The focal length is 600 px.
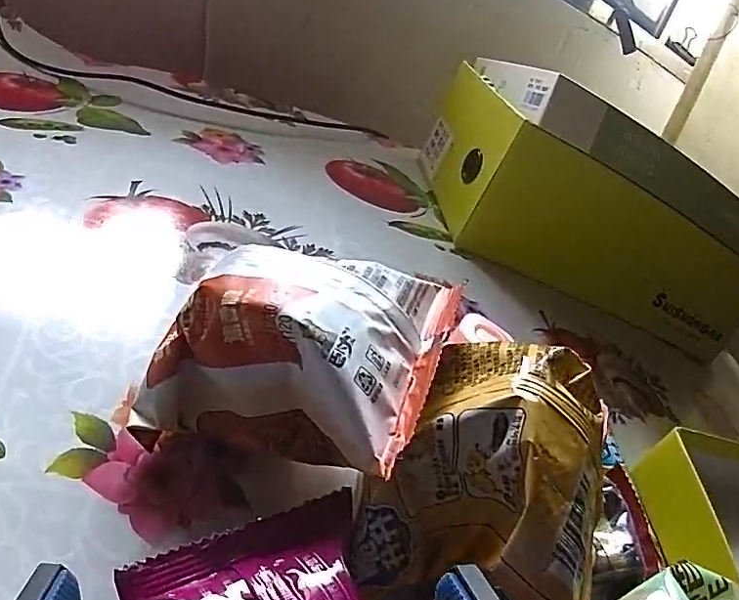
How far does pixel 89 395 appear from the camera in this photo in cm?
17.2

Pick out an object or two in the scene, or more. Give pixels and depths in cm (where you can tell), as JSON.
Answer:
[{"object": "yellow packet", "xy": [492, 487], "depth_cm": 13.7}, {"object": "black cable", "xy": [175, 94]}, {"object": "orange-white bag", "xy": [306, 360], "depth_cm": 14.9}]

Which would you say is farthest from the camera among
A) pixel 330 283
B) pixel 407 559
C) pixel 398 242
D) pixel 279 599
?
pixel 398 242

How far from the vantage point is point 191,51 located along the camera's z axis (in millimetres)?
545

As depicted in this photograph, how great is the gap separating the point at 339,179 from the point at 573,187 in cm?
15.2

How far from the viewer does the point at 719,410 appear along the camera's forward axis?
1.331ft

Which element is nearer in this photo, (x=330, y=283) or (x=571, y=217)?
(x=330, y=283)

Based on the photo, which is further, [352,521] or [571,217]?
[571,217]

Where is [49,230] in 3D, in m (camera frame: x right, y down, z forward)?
(-0.133, -0.035, 0.230)

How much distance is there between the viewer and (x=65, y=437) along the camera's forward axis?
156mm

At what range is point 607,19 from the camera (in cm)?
59.1

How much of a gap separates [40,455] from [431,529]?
11.0cm

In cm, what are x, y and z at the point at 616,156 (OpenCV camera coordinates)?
(15.7, -9.4, 35.1)

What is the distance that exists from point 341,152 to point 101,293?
0.866 feet

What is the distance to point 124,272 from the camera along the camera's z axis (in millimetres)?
228

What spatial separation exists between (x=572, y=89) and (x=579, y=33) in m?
0.342

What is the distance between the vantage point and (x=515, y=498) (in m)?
0.134

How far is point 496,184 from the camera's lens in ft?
1.190
